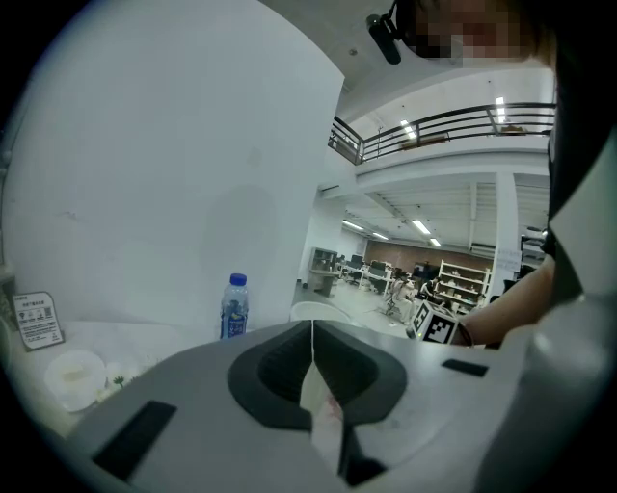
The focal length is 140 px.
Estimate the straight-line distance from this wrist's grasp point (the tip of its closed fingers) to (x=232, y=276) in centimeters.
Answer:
28.2

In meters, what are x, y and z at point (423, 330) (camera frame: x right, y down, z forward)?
(0.210, 0.154, 0.205)

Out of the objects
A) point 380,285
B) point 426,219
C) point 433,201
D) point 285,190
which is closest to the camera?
point 285,190

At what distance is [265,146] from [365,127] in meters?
4.03

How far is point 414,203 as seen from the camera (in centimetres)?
294.6

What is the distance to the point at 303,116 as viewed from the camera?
44.0 centimetres

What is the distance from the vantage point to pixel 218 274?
37.9 centimetres

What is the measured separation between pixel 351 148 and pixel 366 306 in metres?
3.88

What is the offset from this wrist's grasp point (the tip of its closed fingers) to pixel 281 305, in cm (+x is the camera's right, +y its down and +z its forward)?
(-11.2, 16.1, 40.0)

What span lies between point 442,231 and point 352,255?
3163mm

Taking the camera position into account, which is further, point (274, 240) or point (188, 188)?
point (274, 240)

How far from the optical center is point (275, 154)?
1.365ft

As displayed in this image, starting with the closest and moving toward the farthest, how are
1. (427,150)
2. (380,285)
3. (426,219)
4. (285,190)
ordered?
(285,190) → (427,150) → (426,219) → (380,285)

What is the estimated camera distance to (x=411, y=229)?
412.1 centimetres

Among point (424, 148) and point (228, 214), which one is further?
point (424, 148)

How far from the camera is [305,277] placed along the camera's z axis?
375.6 cm

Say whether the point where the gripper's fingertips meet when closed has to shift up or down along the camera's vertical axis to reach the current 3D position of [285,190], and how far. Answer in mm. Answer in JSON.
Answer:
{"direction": "up", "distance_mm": 246}

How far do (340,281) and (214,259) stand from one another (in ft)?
16.31

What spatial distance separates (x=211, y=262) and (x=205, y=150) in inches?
12.54

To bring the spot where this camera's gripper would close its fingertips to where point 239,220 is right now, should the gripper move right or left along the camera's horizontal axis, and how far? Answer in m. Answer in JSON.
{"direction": "left", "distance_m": 0.214}

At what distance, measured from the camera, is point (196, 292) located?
34.7 cm

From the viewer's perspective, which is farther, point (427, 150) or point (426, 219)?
point (426, 219)

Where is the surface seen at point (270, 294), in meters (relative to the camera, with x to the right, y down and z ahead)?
(-0.137, 0.160, 0.479)

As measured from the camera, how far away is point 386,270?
4465mm

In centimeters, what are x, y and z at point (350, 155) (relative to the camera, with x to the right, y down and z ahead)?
(86.6, -199.5, 273.9)

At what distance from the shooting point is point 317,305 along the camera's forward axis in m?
0.20

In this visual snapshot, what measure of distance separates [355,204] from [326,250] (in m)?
1.55
